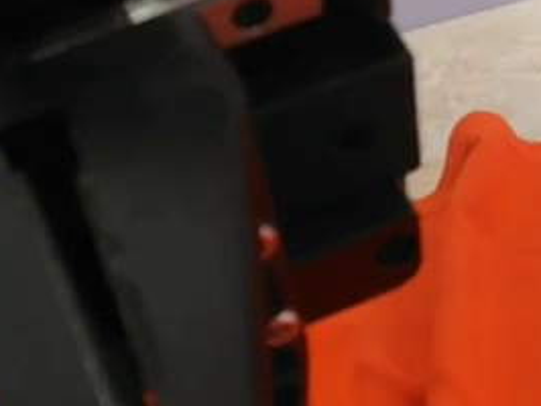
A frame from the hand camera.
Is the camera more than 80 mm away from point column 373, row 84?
yes
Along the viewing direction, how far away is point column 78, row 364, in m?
0.107 m
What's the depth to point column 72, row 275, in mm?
115 mm
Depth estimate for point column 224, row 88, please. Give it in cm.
11.7 cm
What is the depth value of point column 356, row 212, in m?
0.162 m
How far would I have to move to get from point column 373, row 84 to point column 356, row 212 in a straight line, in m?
0.025 m
